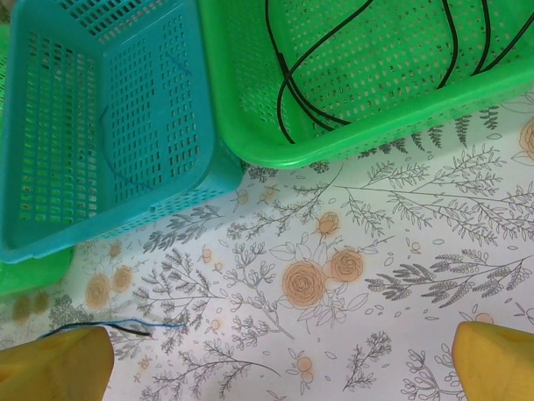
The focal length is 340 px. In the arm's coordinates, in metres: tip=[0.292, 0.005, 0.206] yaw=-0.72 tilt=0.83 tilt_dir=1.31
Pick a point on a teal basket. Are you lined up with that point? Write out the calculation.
Teal basket: pixel (111, 145)
Spot straight below the gripper: (390, 318)
Offset right in the picture: about -0.326 m
Offset up in the picture: about 0.217 m
Picture right, in the arm's axes = (cos(yaw), sin(yaw)) = (cos(-0.72), sin(-0.72)) = (0.752, -0.659)
Picture up, in the arm's axes = (-sin(yaw), cos(yaw)) = (0.659, 0.752)
Move = offset right * picture right + offset up * picture up = -0.326 * (0.752, -0.659) + 0.217 * (0.659, 0.752) = (-0.102, 0.378) m
Goal = tip + move = (0.292, 0.005) + (-0.102, 0.378) = (0.190, 0.383) m
Distance to move = sqrt((-0.102)^2 + 0.378^2) = 0.392 m
Lined up (within 0.02 m)? 0.392 >= 0.02, so no
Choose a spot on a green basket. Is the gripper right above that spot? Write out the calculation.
Green basket: pixel (374, 76)
Spot straight below the gripper: (390, 318)
Offset right in the picture: about 0.009 m (measured parallel to the ground, though from here the point appears left of the landing spot)
Offset up in the picture: about 0.208 m
Picture right, in the arm's axes = (cos(yaw), sin(yaw)) = (cos(-0.72), sin(-0.72)) = (0.752, -0.659)
Picture up, in the arm's axes = (-sin(yaw), cos(yaw)) = (0.659, 0.752)
Move = offset right * picture right + offset up * picture up = 0.009 * (0.752, -0.659) + 0.208 * (0.659, 0.752) = (0.144, 0.150) m
Goal = tip + move = (0.292, 0.005) + (0.144, 0.150) = (0.436, 0.155) m
Distance to move = sqrt(0.144^2 + 0.150^2) = 0.208 m
Lined up (within 0.02 m)? 0.208 >= 0.02, so no
